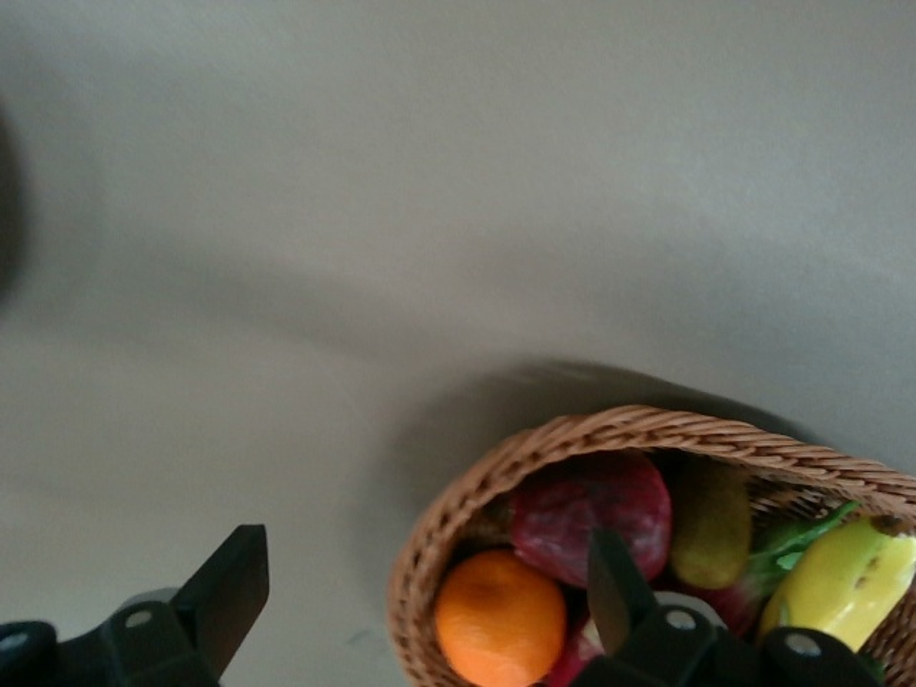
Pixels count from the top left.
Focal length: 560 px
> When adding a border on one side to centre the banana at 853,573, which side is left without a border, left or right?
left
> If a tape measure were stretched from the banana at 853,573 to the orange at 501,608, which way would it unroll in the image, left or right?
left
